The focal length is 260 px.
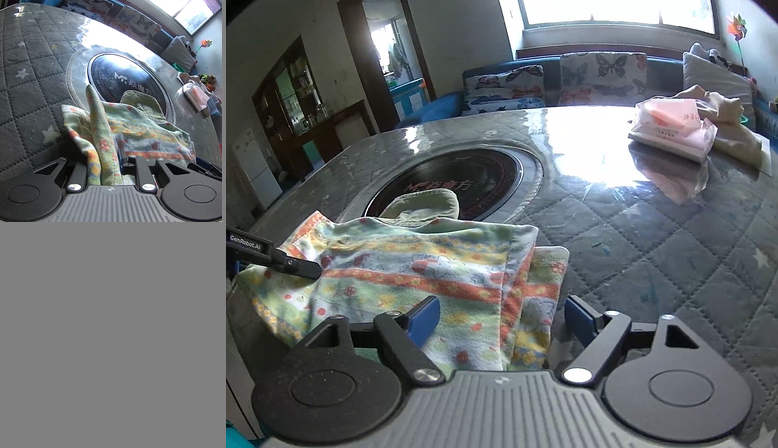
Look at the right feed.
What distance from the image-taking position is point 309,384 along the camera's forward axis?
1.62 inches

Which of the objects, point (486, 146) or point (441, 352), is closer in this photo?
point (441, 352)

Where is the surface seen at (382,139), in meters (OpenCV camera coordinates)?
(-0.354, -0.294, 0.662)

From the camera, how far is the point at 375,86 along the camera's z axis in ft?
7.242

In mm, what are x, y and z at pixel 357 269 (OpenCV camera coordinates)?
(-135, 28, 210)

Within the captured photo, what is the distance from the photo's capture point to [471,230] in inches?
8.63

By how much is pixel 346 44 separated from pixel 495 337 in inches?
124.93

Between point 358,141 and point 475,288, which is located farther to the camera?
point 358,141

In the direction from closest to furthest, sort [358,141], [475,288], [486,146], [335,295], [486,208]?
[475,288]
[335,295]
[486,208]
[486,146]
[358,141]

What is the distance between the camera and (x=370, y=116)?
2.379m

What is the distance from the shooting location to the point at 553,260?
0.179 metres

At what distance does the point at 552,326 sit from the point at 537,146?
289 millimetres

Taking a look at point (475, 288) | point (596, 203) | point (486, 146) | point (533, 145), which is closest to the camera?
point (475, 288)

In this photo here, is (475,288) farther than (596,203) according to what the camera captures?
No

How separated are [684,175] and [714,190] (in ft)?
0.145

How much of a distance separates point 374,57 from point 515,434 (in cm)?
319.1

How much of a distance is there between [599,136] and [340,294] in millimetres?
402

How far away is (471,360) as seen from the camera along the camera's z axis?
13.5 cm

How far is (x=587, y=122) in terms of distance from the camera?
0.421 m

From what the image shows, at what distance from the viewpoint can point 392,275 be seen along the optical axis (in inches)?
7.63

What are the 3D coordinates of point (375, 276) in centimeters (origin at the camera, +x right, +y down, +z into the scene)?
(-10.8, 3.3, 19.7)

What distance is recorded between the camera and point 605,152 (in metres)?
0.317

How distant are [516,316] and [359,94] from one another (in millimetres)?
3061
